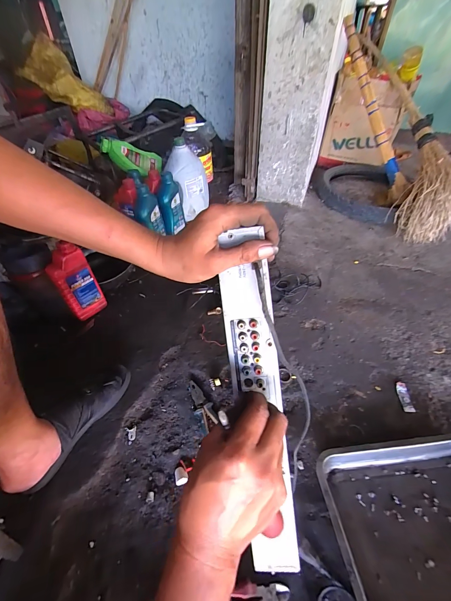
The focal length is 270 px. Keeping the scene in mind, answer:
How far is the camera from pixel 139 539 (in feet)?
1.572

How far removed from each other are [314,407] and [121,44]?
1.904 metres

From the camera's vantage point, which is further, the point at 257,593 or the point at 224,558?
the point at 257,593

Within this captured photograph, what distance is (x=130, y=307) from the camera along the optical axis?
867mm

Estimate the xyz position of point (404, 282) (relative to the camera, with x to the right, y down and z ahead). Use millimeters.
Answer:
(611, -63, 934)

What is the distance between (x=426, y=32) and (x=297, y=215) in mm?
1313

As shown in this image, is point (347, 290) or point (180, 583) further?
point (347, 290)

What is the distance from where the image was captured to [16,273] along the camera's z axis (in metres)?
0.737

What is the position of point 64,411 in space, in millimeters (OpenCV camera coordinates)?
(-317, 217, 539)

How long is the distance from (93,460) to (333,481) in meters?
0.479

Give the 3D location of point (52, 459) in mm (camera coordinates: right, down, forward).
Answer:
(-321, 294, 508)

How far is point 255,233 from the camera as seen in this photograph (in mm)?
308

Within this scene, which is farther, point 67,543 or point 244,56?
point 244,56

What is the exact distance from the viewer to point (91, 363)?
28.32 inches

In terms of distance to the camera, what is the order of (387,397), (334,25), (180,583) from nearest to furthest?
(180,583), (387,397), (334,25)

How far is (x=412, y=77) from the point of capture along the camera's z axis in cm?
133.3

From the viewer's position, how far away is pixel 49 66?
1.426 m

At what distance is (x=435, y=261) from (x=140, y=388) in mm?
1079

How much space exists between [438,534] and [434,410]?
25.0 cm

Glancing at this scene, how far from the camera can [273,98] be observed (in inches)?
39.76

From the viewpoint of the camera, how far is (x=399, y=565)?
0.451 meters

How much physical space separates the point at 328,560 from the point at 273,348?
419 mm

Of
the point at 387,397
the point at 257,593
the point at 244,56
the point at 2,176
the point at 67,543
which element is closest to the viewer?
the point at 2,176
